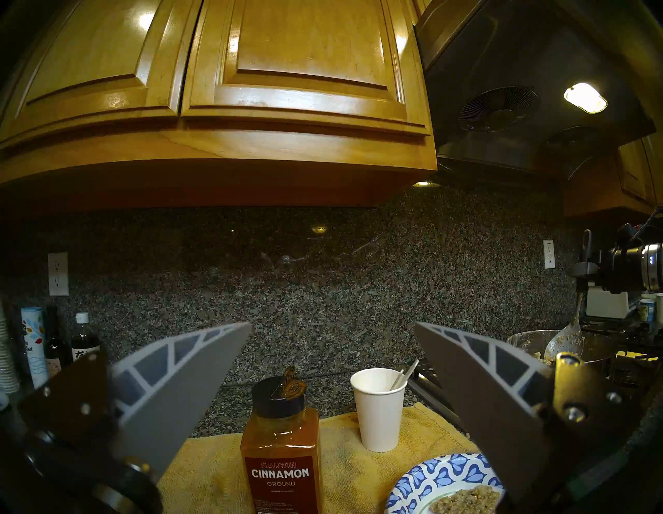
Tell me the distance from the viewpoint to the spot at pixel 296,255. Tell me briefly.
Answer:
Roughly 65.7 centimeters.
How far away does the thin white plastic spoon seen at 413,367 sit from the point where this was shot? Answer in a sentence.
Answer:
I'd say 36.3 centimeters.
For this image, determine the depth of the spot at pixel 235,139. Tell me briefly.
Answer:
Maybe 36.6 centimeters.
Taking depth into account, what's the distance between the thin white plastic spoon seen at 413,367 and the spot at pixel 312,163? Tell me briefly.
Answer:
Looks like 35.4 centimeters.
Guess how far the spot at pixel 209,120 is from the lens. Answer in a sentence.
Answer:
The depth is 35.2 centimeters.
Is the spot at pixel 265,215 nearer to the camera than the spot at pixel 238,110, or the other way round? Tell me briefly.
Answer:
The spot at pixel 238,110, by the look of it.
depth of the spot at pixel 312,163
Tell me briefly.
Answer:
Close to 40.2 centimeters.
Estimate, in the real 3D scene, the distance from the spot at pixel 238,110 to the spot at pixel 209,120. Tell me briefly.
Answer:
4.7 centimeters or so.
